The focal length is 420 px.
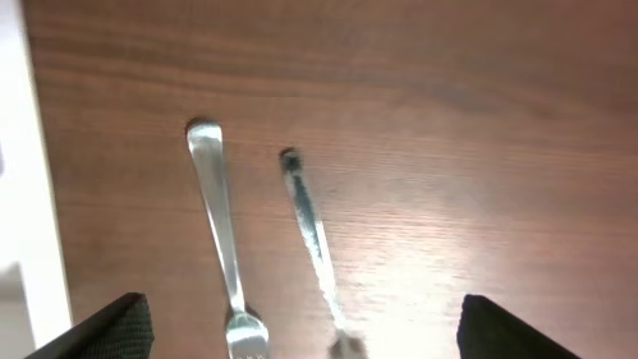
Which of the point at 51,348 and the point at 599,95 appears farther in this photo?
the point at 599,95

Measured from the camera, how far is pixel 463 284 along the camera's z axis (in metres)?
0.29

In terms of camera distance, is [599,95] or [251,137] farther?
[599,95]

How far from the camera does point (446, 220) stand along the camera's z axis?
10.62 inches

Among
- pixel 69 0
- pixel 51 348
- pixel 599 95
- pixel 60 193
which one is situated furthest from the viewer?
pixel 599 95

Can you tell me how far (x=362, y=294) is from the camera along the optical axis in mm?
280

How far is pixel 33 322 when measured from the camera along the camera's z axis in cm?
19.6

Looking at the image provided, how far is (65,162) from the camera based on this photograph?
22.3cm

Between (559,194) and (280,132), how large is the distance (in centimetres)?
18.6

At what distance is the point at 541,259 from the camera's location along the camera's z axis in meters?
0.29

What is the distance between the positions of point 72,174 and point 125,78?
0.209 ft

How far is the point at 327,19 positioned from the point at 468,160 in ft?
0.39

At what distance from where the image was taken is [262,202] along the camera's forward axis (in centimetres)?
24.8

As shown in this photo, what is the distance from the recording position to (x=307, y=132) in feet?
0.78

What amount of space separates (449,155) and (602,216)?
4.83 inches

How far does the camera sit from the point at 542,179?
0.884 feet

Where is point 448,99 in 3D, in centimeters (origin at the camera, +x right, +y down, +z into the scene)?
(7.4, -4.7, 24.2)

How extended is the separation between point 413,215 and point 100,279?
0.20m

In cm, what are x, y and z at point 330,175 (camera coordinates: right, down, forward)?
(0.6, -0.2, 24.8)

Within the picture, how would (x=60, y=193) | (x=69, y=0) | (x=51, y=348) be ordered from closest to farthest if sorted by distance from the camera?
(x=51, y=348), (x=69, y=0), (x=60, y=193)

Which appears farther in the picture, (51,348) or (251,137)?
(251,137)

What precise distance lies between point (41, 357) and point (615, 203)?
1.072 ft

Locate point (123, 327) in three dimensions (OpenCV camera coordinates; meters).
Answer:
(-0.039, 0.029, 0.081)
